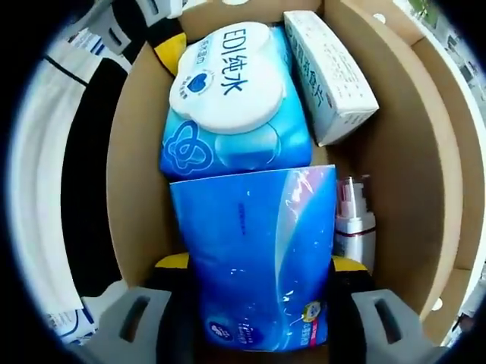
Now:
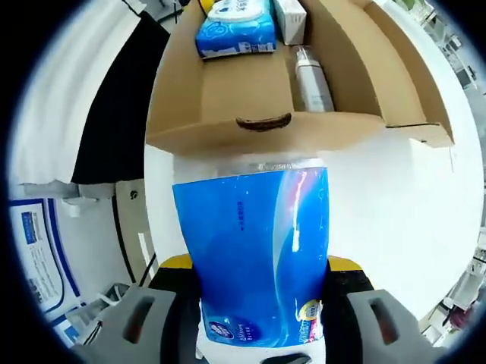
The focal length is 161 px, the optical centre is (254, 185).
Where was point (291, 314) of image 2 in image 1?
moved
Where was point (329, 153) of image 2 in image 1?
hidden
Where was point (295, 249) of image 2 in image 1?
moved
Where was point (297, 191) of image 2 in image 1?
moved
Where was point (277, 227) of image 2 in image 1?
moved
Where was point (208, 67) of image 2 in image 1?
hidden
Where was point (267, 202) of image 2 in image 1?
moved
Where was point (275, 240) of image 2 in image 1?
moved
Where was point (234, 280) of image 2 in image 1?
moved
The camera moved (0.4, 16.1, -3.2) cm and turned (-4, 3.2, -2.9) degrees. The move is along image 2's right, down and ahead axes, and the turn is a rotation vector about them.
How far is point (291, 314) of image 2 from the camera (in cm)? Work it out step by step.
In image 1: it moved, so can't triangulate
Estimated depth: about 7.0 cm
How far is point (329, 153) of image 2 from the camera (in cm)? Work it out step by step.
In image 1: hidden, so can't triangulate
Estimated depth: about 15.9 cm
